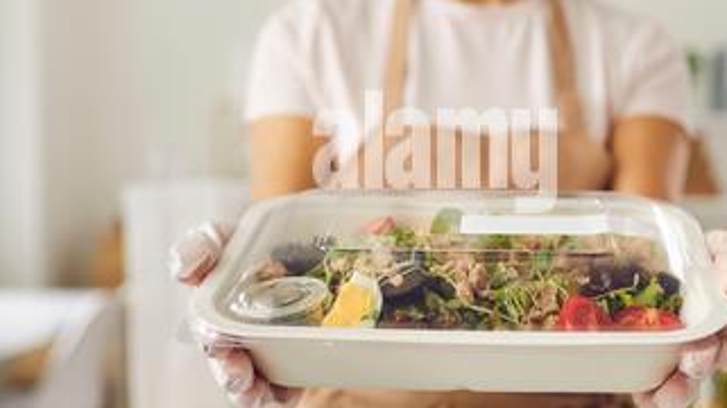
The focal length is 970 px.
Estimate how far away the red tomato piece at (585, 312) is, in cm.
39.6
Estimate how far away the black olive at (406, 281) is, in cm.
41.0
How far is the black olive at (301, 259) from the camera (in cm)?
42.7
